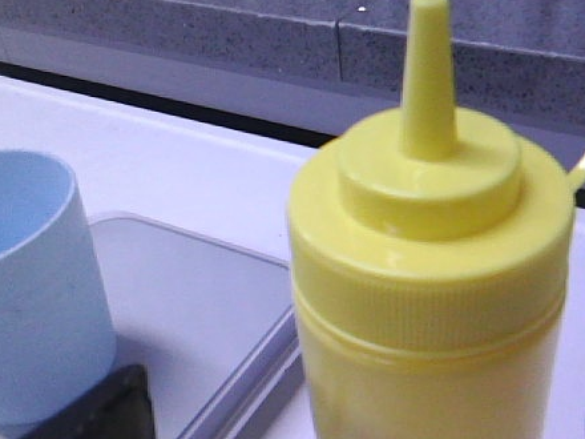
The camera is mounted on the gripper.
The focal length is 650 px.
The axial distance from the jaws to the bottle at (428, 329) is 0.6 in.
